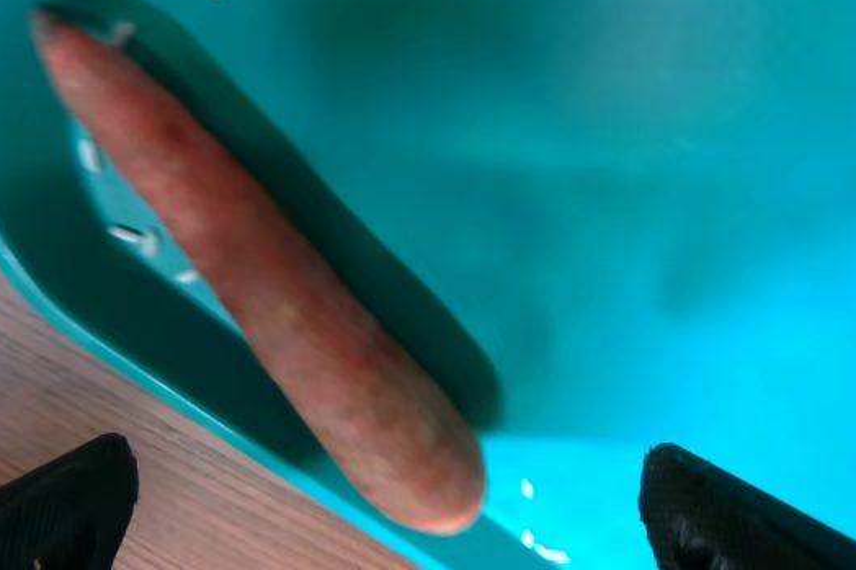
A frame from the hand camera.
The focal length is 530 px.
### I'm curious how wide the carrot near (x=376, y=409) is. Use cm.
about 1.9 centimeters

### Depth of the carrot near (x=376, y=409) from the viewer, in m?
about 0.105 meters

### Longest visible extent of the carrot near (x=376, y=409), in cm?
about 12.4 centimeters

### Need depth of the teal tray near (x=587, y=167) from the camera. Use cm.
about 10.2 centimeters

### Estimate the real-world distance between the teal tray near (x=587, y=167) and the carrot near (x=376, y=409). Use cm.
about 6.2 centimeters

